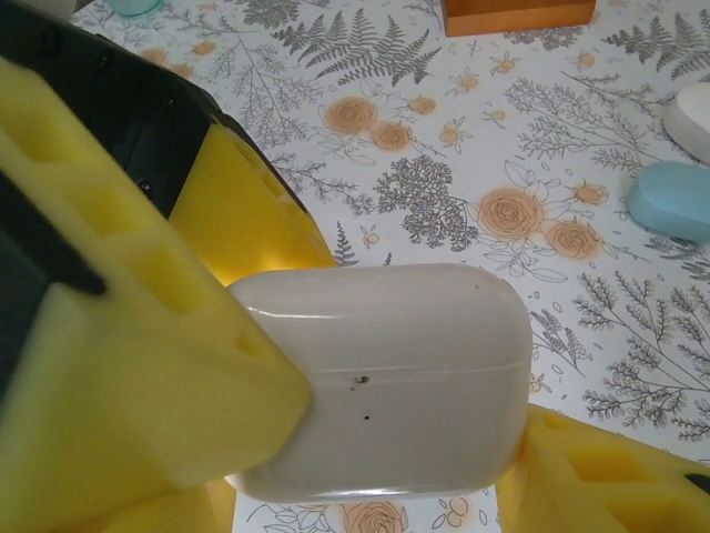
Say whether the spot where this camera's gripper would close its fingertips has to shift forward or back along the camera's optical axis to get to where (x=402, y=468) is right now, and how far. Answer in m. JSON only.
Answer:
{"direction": "back", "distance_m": 0.021}

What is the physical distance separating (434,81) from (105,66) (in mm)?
297

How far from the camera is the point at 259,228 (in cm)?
11.8

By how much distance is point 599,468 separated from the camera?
0.070 metres

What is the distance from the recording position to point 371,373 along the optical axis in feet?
0.224

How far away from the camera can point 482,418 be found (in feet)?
0.231

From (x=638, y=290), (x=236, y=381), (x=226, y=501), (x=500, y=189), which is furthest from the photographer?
(x=500, y=189)

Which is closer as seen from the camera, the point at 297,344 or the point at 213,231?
the point at 297,344

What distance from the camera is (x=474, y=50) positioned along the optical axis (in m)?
0.363

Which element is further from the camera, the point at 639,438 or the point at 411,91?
the point at 411,91

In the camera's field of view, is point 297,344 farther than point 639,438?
No

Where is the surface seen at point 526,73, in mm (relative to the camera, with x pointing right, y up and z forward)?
(134, 153, 343)

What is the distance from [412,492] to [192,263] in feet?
0.174

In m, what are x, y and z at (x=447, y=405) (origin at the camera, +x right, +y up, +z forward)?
(0.014, -0.023, 0.070)

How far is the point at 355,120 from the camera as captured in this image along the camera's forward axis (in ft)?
1.116

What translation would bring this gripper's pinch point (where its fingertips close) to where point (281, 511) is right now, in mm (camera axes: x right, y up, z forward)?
(-40, -88, 124)

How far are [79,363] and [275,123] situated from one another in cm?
33.4

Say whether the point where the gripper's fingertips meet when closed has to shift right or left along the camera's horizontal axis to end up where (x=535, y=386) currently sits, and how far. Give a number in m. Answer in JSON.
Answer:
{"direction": "right", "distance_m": 0.094}

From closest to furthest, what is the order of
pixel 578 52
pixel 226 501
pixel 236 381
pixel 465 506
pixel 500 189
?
pixel 236 381 → pixel 226 501 → pixel 465 506 → pixel 500 189 → pixel 578 52

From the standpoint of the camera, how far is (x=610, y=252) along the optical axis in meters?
0.263

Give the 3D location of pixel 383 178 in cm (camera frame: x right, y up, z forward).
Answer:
(1.8, 6.3, 31.0)

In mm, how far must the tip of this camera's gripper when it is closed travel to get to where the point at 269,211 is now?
62

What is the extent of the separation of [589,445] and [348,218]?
0.782 feet

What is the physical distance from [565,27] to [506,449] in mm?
403

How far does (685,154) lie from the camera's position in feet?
0.953

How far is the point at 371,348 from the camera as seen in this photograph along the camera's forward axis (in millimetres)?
68

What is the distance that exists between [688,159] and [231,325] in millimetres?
341
